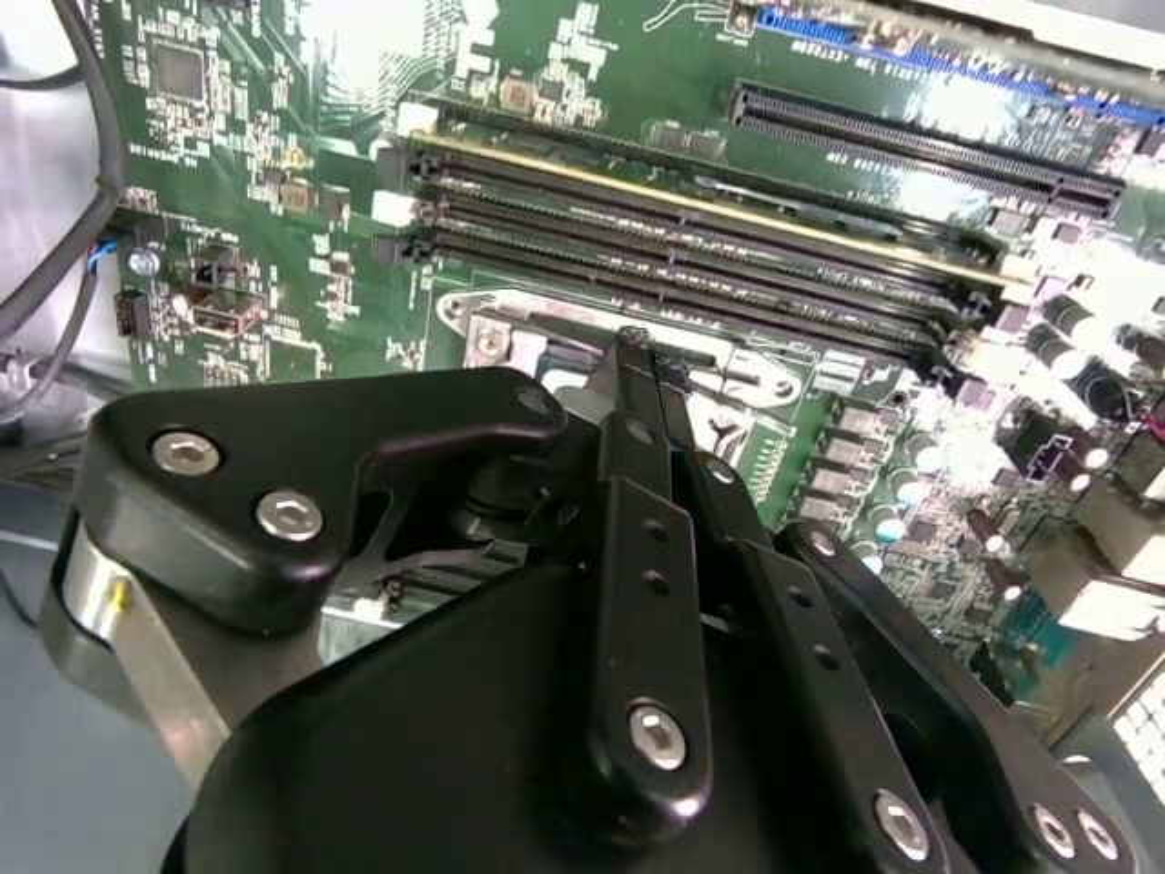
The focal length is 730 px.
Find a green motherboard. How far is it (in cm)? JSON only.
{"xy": [883, 219], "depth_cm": 17.4}
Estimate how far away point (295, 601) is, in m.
0.069
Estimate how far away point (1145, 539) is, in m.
0.186
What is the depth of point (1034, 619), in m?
0.230
